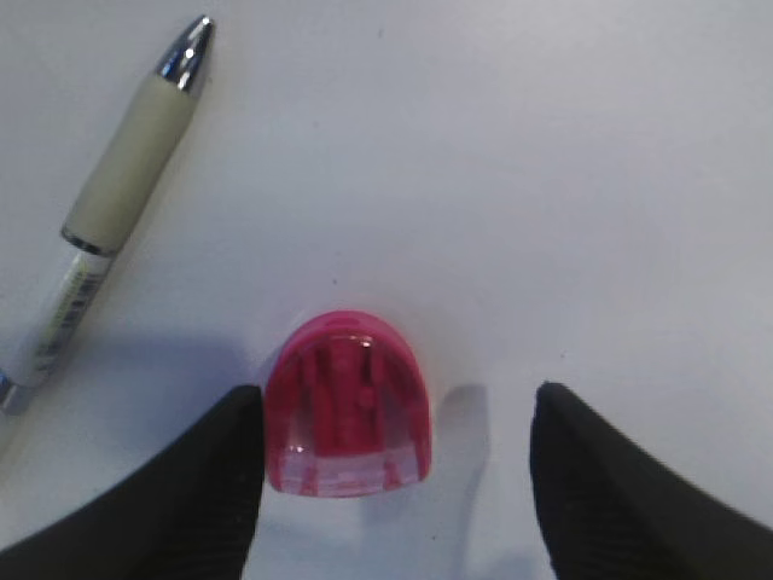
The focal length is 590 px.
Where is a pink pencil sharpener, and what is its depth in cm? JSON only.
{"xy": [347, 405], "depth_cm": 12.9}
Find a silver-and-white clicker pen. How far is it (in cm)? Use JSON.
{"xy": [105, 212], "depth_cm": 12.6}
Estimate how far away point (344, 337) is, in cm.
12.5
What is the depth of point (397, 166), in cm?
13.7
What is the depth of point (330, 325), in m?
0.126
